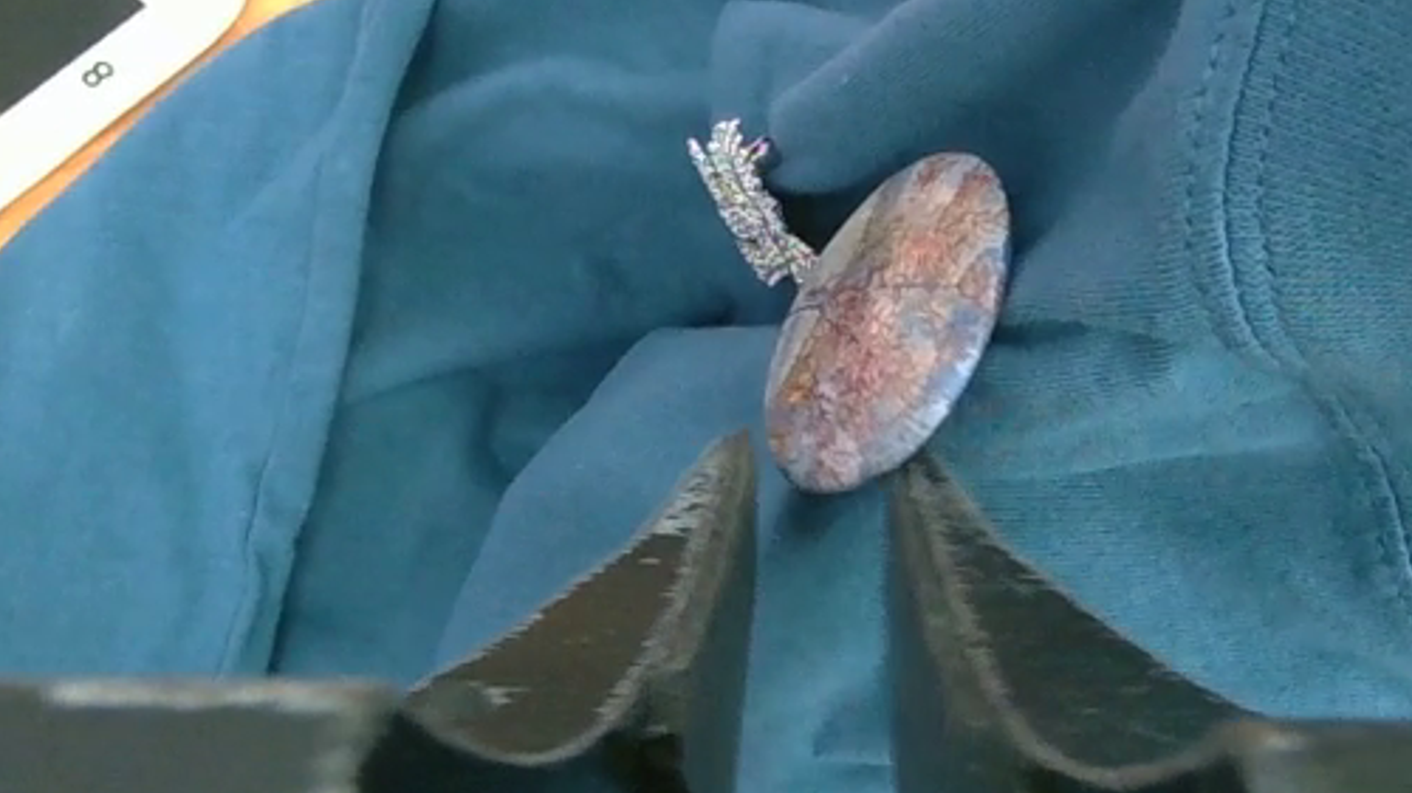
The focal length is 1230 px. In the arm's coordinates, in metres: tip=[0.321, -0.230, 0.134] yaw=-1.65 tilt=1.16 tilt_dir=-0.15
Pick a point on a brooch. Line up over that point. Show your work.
Brooch: pixel (890, 320)
Spot straight below the gripper: (821, 464)
Error right in the picture ≈ 0.006 m
Error up in the picture ≈ 0.016 m
Picture right, in the arm's axes = (cos(yaw), sin(yaw)) = (cos(-1.65), sin(-1.65)) = (-0.079, -0.997)
Picture up, in the arm's axes = (-sin(yaw), cos(yaw)) = (0.997, -0.079)
Move = error right × picture right + error up × picture up = 0.006 × (-0.079, -0.997) + 0.016 × (0.997, -0.079) = (0.015, -0.007) m
New position = tip + move = (0.321, -0.230) + (0.015, -0.007) = (0.336, -0.237) m
Distance to move = √(0.015² + (-0.007)²) = 0.017 m
Lined up before moving (within 0.02 m)? 0.017 < 0.02, so yes
